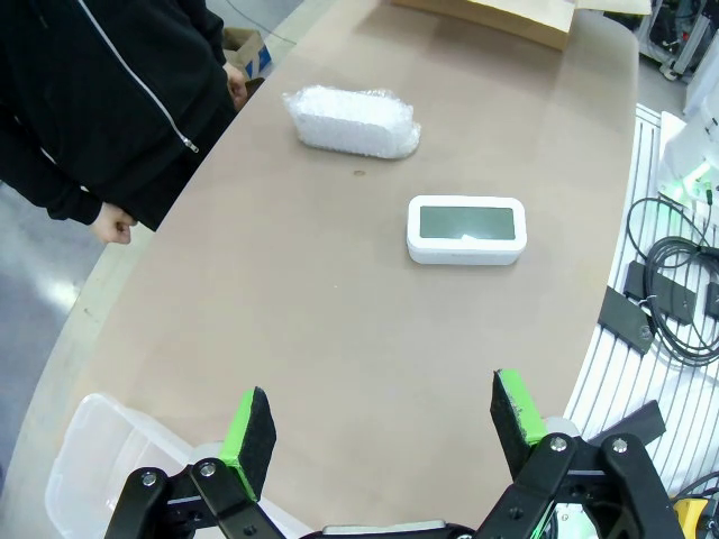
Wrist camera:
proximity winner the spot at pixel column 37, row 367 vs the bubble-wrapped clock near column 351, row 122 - The bubble-wrapped clock near column 351, row 122.
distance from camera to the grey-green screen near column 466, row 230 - 443 mm.
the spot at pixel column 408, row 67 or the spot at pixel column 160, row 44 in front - The spot at pixel column 160, row 44.
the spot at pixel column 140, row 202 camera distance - 678 mm.
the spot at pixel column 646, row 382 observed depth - 524 mm.
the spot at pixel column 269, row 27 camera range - 2013 mm.
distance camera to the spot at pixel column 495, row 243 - 434 mm.
